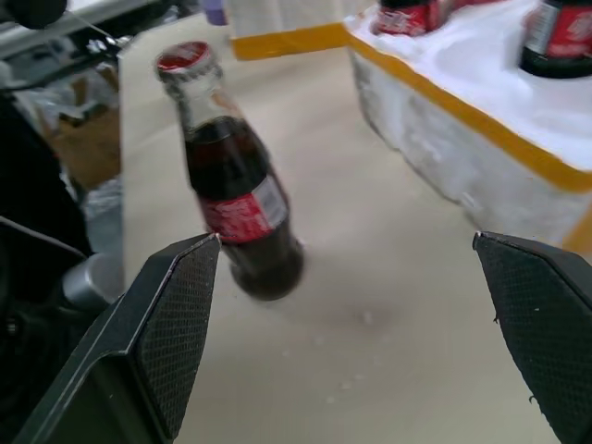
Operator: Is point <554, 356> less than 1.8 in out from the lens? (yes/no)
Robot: No
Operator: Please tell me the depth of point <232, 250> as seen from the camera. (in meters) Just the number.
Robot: 0.225
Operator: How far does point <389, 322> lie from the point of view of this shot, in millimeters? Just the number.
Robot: 250
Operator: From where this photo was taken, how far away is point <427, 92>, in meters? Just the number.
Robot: 0.251
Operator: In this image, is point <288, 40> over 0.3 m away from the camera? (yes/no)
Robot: Yes
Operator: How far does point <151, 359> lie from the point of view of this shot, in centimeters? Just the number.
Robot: 6.0
